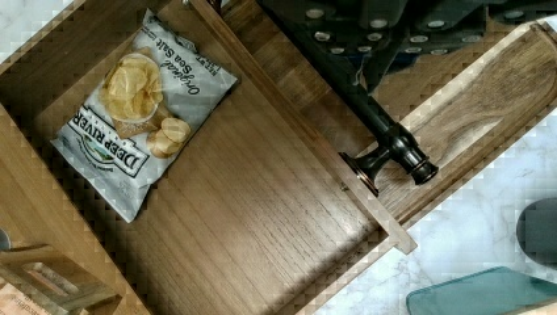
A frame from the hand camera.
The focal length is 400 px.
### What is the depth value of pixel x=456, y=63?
Looks like 429 millimetres.

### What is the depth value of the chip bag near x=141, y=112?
Looks like 401 millimetres.

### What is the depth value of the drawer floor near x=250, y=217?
Looks like 418 millimetres.

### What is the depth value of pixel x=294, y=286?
Looks like 408 millimetres.

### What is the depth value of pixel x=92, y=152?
Looks like 415 millimetres.

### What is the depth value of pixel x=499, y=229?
Looks like 423 millimetres.

